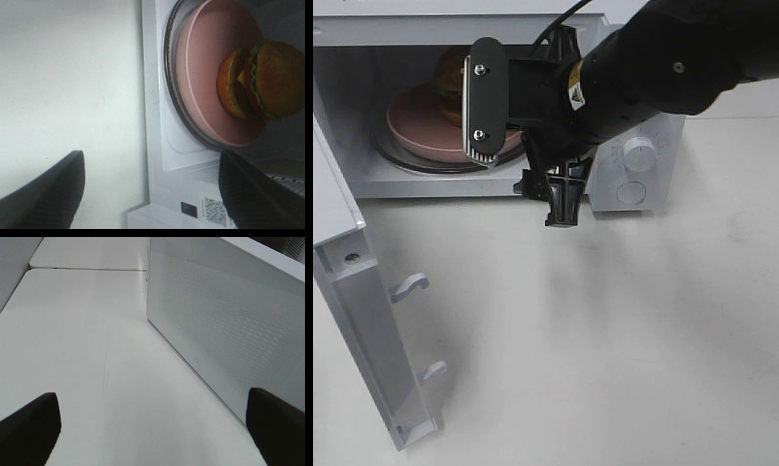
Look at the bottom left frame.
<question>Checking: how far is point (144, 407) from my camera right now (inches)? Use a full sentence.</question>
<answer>Measured from the camera, point (144, 407) is 14.1 in away.</answer>
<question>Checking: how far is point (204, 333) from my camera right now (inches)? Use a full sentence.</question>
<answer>Measured from the camera, point (204, 333) is 13.3 in away.</answer>
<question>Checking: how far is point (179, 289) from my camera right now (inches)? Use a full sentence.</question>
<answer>Measured from the camera, point (179, 289) is 14.0 in away.</answer>
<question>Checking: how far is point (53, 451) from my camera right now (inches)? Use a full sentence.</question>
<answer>Measured from the camera, point (53, 451) is 12.3 in away.</answer>
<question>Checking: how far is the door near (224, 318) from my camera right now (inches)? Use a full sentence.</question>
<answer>Measured from the camera, the door near (224, 318) is 11.5 in away.</answer>
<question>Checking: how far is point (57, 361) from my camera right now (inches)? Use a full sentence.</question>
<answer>Measured from the camera, point (57, 361) is 16.4 in away.</answer>
